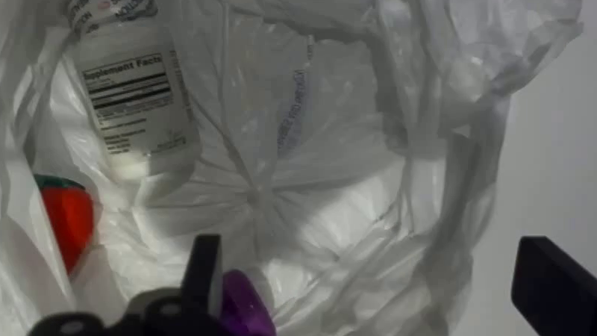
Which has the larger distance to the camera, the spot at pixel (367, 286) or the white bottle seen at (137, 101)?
the spot at pixel (367, 286)

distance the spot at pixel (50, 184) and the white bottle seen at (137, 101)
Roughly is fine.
approximately 6 centimeters

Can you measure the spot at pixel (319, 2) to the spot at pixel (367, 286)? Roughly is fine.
approximately 16 centimeters

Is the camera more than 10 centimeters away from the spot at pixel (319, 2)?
yes

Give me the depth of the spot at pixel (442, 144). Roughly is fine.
approximately 31 centimeters

